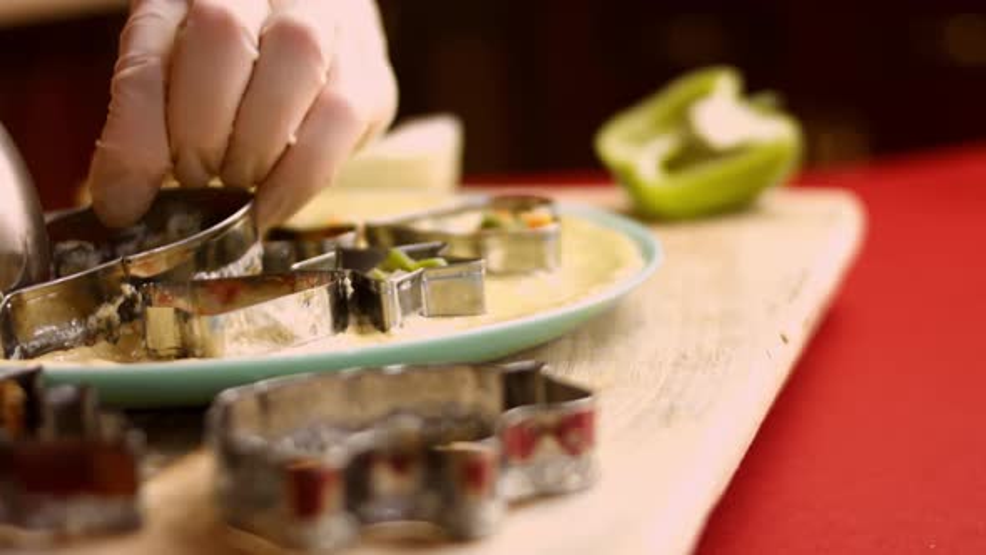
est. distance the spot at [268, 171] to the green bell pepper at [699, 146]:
0.338 meters
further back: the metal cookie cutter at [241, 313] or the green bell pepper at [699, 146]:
The green bell pepper
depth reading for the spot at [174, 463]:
0.538 meters
